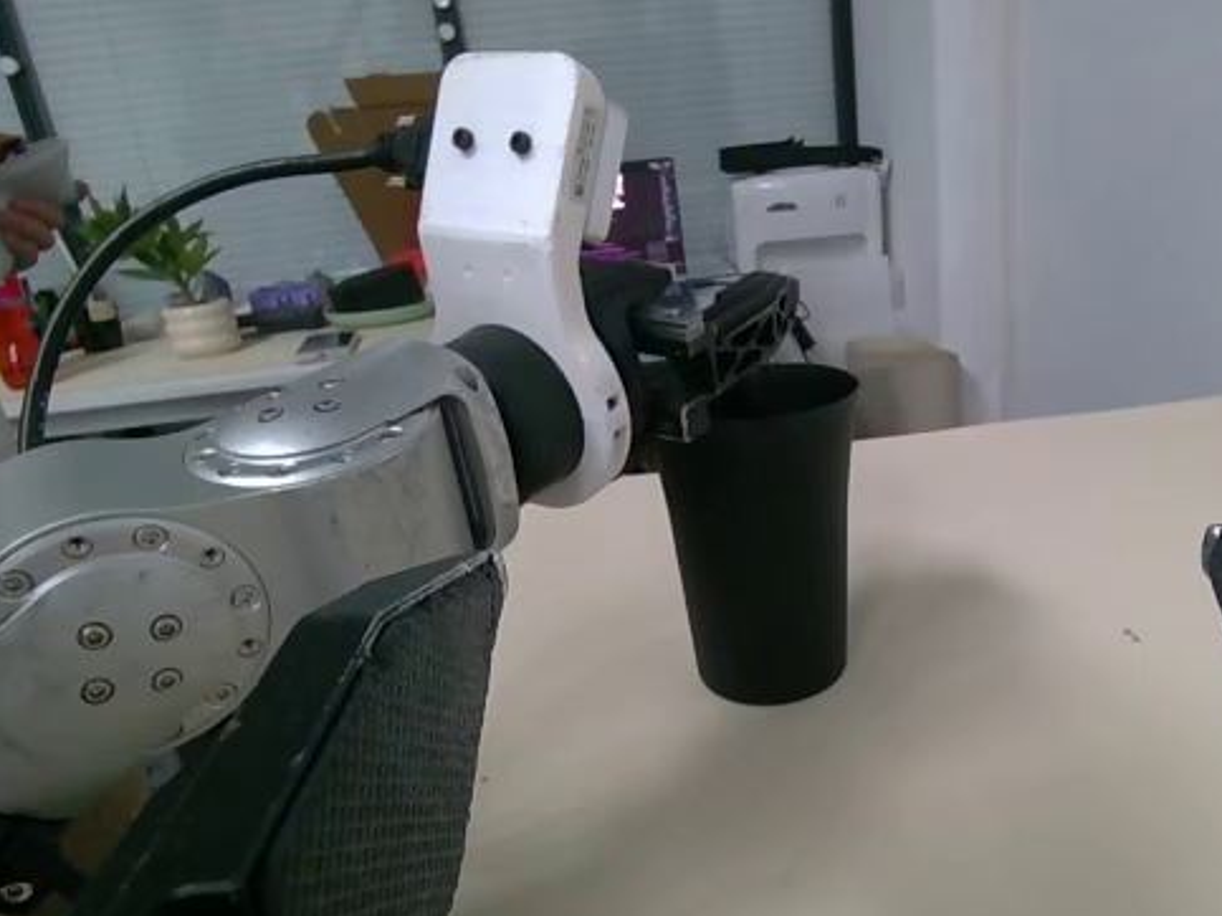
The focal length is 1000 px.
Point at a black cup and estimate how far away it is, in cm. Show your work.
Position in the image: (752, 550)
Edge pixels: (673, 531), (845, 537)
Apparent size = √((845 - 673)² + (537 - 531)²) = 172 px
Real size ≈ 6.0 cm
Depth = focal length × real size / apparent size = 1000 × 6.0 / 172 = 34.9 cm
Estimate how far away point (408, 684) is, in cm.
7.6
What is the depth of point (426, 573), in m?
0.087
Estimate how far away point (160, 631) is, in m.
0.179
